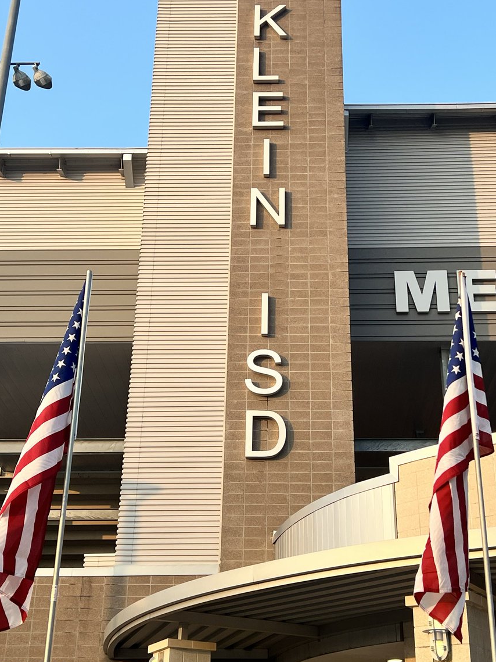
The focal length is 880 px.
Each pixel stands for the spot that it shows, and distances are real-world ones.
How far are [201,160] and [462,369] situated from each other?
15.0 meters

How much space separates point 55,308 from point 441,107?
13585 millimetres

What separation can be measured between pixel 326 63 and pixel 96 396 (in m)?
13.3

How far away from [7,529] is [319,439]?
32.0 feet

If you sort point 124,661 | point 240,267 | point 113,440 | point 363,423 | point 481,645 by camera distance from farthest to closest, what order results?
point 363,423, point 113,440, point 240,267, point 124,661, point 481,645

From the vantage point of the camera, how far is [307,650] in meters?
17.6

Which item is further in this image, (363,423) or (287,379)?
(363,423)

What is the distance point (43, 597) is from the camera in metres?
20.0

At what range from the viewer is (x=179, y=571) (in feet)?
65.1

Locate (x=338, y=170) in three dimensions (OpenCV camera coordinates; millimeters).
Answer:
(2506, -4447, 24448)

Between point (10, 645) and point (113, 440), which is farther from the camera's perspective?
point (113, 440)

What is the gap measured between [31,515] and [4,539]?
0.52 m

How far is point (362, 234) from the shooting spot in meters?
26.8

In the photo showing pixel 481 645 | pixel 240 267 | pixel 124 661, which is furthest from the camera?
pixel 240 267

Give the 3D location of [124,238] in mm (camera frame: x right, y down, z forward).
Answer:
(-3816, -2873, 27247)

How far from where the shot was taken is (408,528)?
14.8m

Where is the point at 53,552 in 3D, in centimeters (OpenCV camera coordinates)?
(-703, 798, 3171)

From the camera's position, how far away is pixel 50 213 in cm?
2780

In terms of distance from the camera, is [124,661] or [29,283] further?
[29,283]

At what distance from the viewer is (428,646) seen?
39.2ft

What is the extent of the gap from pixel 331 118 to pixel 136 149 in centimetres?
647

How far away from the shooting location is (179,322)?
905 inches

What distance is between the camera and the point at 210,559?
20107 mm
